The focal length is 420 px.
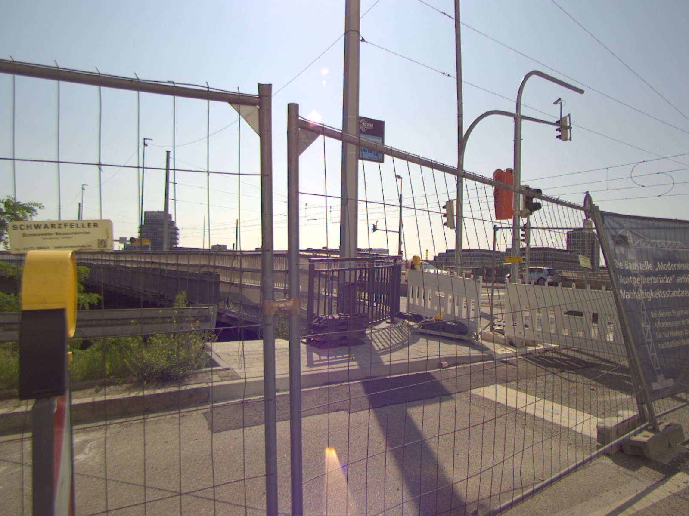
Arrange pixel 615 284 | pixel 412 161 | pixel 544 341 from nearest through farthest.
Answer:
1. pixel 412 161
2. pixel 615 284
3. pixel 544 341

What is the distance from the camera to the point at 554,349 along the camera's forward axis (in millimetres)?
7090

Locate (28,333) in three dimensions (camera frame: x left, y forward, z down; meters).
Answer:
(3.49, 4.55, 0.80)

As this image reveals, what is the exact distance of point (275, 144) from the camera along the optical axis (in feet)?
4.34

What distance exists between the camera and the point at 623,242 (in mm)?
4209

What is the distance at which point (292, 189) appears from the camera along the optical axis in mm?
1423

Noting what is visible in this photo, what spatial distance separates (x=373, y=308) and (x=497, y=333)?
334cm

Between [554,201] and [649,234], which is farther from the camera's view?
[649,234]

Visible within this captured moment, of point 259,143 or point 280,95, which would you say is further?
point 259,143

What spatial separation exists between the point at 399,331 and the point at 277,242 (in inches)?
246

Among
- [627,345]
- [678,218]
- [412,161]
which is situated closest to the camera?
[412,161]

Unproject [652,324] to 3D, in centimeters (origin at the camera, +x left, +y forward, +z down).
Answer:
(-298, 422, 63)

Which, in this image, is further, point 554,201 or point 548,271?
point 548,271

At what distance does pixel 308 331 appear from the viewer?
6704 millimetres

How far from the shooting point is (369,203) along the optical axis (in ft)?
5.73

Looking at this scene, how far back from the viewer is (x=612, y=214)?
4.20m

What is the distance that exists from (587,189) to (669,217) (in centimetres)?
642

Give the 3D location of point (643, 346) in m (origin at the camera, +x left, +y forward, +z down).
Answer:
(-2.80, 4.08, 0.80)

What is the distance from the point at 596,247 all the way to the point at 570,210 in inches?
23.3

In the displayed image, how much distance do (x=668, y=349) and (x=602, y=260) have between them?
4.36 ft

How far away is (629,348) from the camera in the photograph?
391 cm

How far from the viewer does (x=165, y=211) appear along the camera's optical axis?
35099mm

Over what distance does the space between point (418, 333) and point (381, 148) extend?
594 cm
